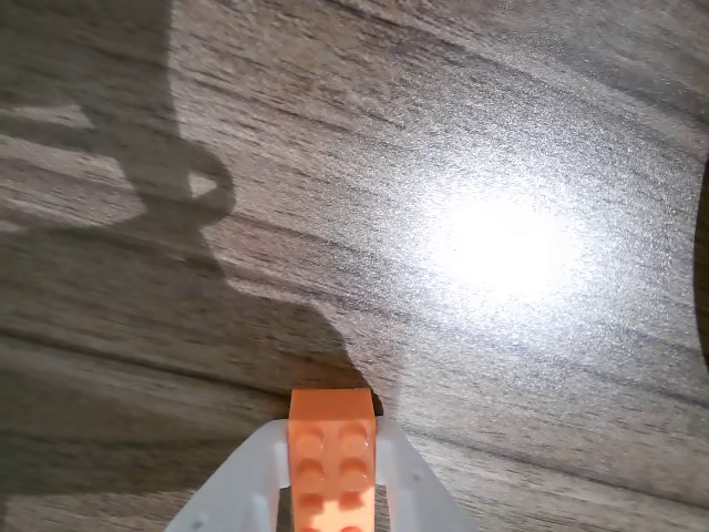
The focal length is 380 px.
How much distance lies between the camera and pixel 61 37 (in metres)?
0.079

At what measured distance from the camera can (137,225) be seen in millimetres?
88

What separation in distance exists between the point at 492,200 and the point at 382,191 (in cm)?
2.6

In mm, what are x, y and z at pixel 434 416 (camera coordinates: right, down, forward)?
(30, 34, 103)

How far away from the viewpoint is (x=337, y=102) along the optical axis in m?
0.084

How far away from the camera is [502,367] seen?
10.1 centimetres

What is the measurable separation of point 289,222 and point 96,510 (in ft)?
0.312

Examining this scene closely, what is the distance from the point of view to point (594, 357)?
4.00 inches

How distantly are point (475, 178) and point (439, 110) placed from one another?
0.017m

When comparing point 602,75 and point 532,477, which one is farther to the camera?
point 532,477

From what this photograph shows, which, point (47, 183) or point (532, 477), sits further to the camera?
point (532, 477)

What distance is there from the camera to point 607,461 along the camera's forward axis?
10.9 cm

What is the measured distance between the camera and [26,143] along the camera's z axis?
0.083 metres

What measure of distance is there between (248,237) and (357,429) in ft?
0.168

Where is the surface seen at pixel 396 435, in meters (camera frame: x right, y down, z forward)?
(0.017, 0.034, 0.091)

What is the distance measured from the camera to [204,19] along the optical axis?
79 millimetres

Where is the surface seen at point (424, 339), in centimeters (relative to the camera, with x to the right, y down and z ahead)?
(2.6, 1.3, 9.8)

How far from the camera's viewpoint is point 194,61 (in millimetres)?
81

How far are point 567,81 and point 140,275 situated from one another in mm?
107

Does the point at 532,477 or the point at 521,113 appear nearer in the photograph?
the point at 521,113

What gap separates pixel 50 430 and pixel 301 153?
3.72 inches
